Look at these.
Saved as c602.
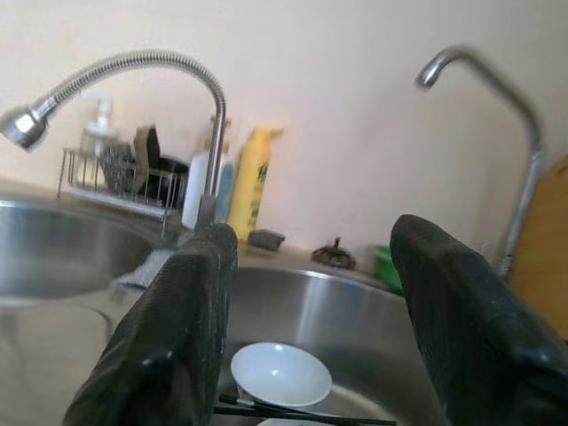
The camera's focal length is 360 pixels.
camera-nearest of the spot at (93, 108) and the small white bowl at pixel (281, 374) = the small white bowl at pixel (281, 374)
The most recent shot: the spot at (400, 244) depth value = 9.5 cm
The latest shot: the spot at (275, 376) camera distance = 47.8 cm
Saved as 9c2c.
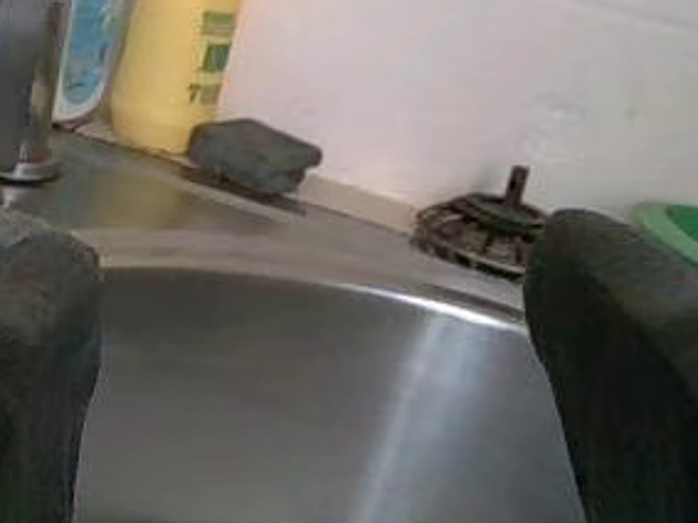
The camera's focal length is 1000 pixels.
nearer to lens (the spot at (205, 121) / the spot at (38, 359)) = the spot at (38, 359)
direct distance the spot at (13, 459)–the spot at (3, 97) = 32.3 cm
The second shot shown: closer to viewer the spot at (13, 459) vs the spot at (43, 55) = the spot at (13, 459)
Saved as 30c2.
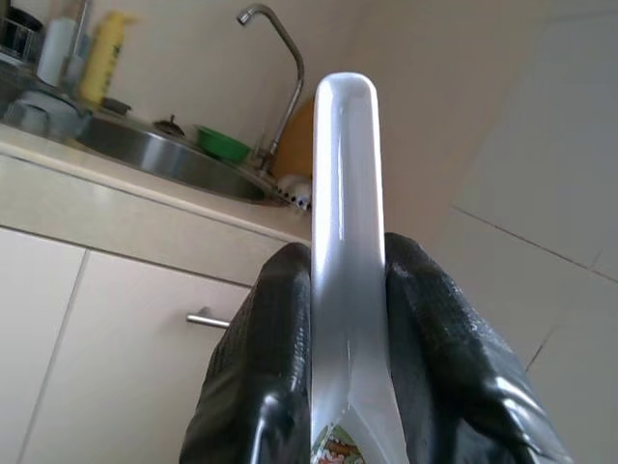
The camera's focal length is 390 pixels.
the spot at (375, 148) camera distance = 9.8 cm
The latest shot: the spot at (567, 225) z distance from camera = 40.8 cm
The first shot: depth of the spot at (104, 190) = 62.2 cm
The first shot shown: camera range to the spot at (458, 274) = 6.7 cm
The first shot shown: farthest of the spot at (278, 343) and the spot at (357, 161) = the spot at (357, 161)
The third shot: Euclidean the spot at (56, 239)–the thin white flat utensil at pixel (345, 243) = 45.0 cm
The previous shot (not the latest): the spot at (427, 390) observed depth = 40.9 cm
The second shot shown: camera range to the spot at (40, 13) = 34.3 cm
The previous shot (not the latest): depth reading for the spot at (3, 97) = 35.9 cm
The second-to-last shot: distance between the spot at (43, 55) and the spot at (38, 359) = 30.3 cm
